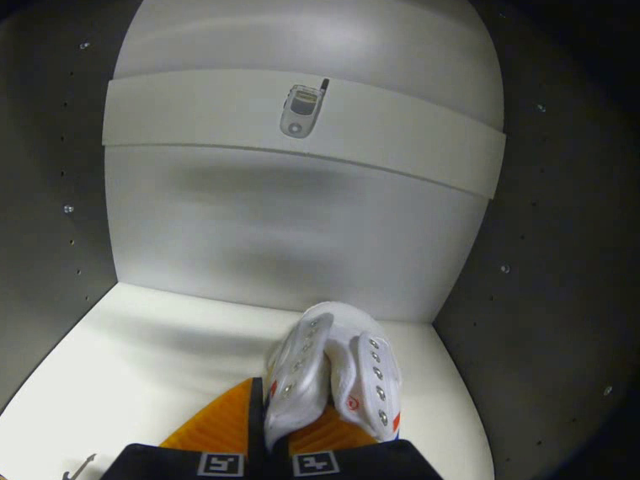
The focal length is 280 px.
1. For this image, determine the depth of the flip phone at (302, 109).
Roughly 17.9 cm.
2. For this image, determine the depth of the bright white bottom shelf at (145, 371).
Roughly 13.8 cm.
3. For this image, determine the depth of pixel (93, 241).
Roughly 18.1 cm.
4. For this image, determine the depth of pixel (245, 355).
Roughly 18.2 cm.
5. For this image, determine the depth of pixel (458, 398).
Roughly 16.8 cm.
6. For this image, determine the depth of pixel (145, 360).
Roughly 14.8 cm.
